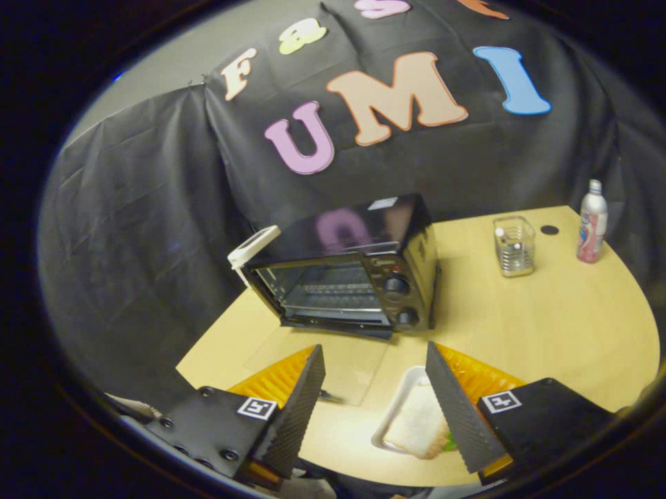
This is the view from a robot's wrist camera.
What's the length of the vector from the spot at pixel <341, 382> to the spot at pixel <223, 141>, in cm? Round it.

122 cm

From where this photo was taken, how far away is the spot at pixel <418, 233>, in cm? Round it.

32 cm

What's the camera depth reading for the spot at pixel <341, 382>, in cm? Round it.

32 cm

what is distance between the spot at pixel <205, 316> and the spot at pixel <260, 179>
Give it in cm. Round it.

78 cm

